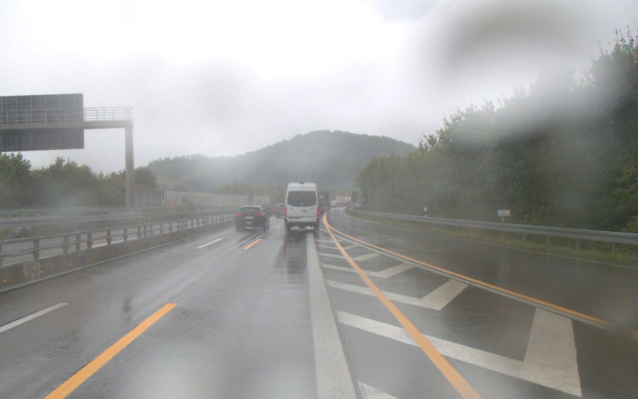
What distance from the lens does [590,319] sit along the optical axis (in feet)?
27.3

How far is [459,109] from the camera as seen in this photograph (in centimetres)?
4020

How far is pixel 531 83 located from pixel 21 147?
129ft

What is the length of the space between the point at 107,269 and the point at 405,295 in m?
7.44

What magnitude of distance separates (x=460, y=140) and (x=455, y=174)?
558cm

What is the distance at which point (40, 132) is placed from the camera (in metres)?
48.9

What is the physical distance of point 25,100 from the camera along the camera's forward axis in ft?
162

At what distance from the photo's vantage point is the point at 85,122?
4849 cm

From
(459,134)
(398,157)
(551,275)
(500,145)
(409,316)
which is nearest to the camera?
(409,316)

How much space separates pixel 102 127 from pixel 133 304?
34652mm

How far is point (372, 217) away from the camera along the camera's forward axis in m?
60.7

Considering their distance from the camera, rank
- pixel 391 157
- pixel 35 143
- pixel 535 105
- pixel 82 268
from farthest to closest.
pixel 391 157 → pixel 35 143 → pixel 535 105 → pixel 82 268

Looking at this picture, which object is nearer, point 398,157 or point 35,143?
point 35,143

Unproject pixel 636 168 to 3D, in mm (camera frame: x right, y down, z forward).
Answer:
(11613, -1069, 22481)

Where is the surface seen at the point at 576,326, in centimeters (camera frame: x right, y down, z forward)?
(327, 155, 782)

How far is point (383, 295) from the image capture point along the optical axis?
10427 millimetres

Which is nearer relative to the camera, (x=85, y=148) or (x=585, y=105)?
(x=585, y=105)

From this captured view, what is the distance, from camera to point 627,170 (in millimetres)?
21328

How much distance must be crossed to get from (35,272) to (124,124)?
1503 inches

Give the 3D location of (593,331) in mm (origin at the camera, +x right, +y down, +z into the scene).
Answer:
(3365, 1547, 7528)

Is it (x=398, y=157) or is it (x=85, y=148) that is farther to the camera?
(x=398, y=157)

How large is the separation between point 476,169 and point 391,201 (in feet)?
100

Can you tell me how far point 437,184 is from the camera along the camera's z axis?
48817 mm
